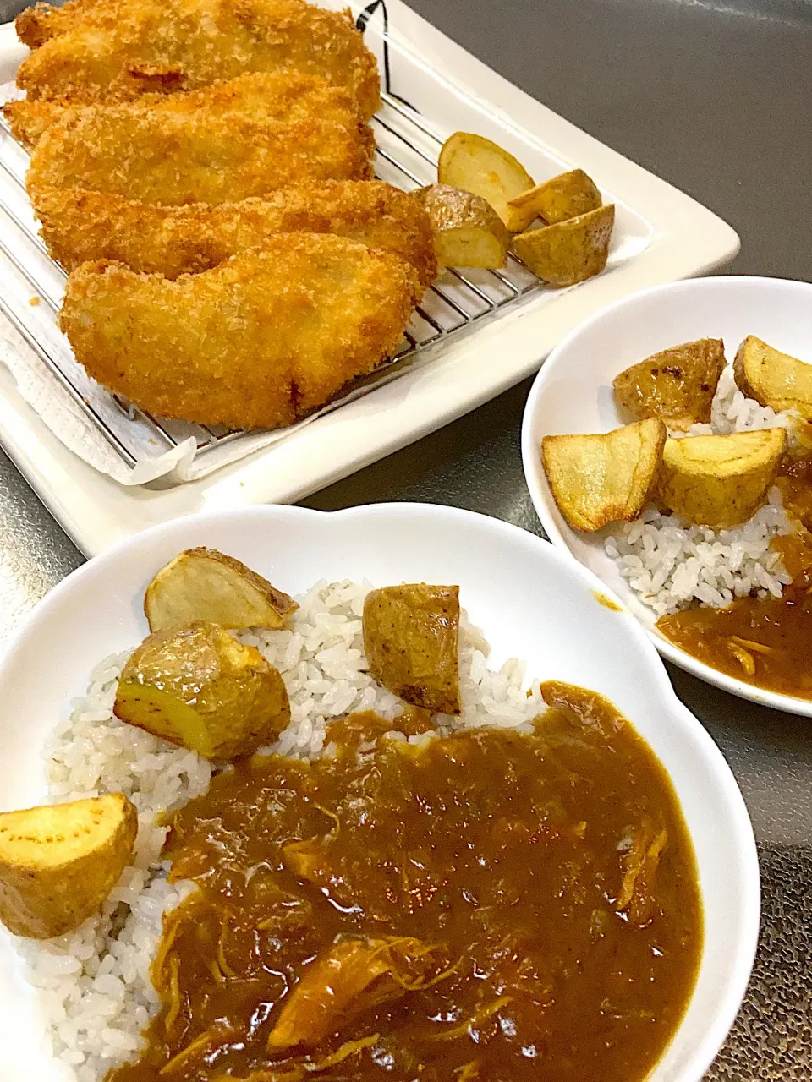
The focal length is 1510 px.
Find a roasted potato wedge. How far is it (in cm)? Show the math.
Position in the image: (203, 691)
Endpoints: (123, 672), (289, 715)
Span in the image = sqrt((289 - 123)**2 + (715 - 672)**2) = 171 px
Physical span ~ 4.6 cm
Depth = focal length * physical span / span in the image = 1510 * 4.6 / 171 = 40.6 cm
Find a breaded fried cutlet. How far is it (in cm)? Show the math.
Position in the image: (233, 226)
Endpoints: (45, 230), (428, 220)
Span in the image = sqrt((428 - 45)**2 + (230 - 220)**2) = 383 px
Physical span ~ 13.3 cm
Depth = focal length * physical span / span in the image = 1510 * 13.3 / 383 = 52.4 cm
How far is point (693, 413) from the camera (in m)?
0.498
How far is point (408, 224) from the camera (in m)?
0.529
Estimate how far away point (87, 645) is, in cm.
43.1
